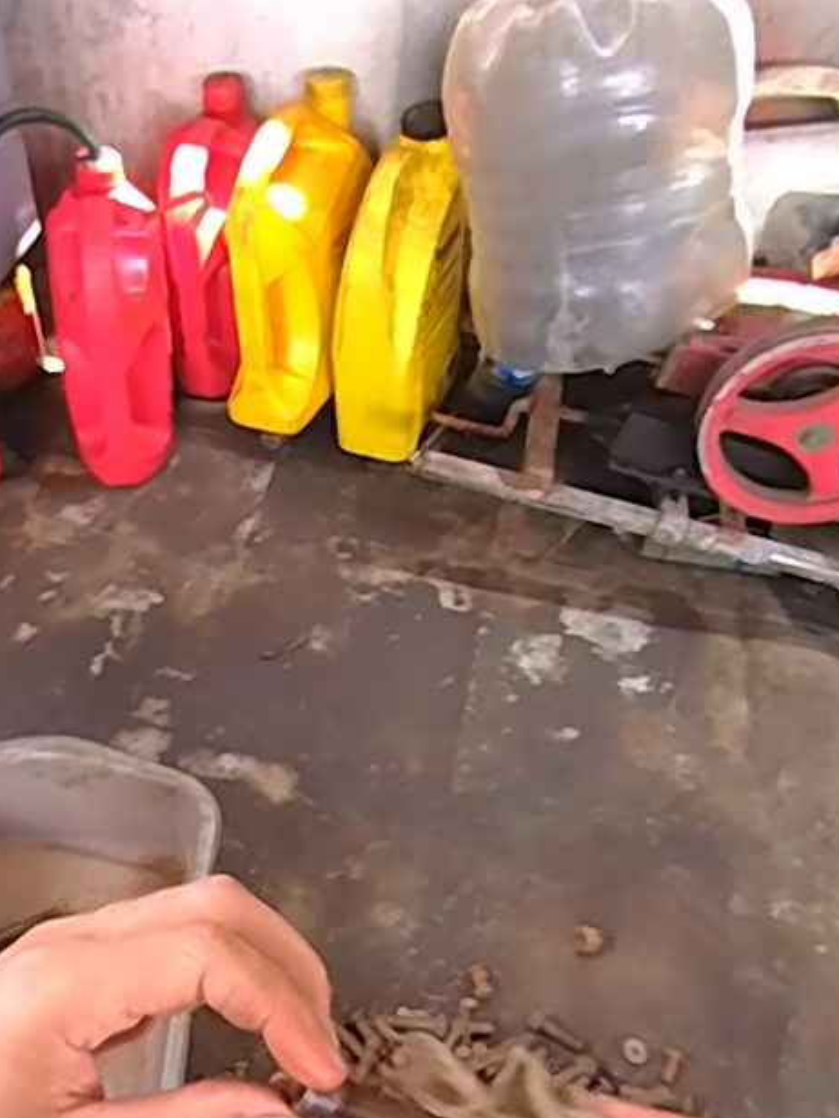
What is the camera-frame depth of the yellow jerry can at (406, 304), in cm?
111.1
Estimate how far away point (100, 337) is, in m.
1.038
